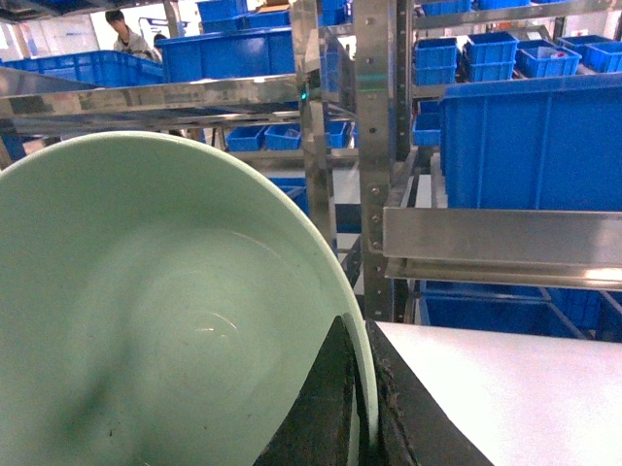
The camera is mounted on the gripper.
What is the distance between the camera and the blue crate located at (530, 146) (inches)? 18.5 inches
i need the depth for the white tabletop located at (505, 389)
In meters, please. 0.477 meters
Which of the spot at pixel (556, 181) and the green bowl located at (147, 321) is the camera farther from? the spot at pixel (556, 181)
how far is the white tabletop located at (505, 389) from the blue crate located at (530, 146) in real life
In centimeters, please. 29.7 centimeters
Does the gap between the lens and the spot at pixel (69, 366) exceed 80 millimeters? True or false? true
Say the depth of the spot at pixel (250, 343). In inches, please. 4.8 inches
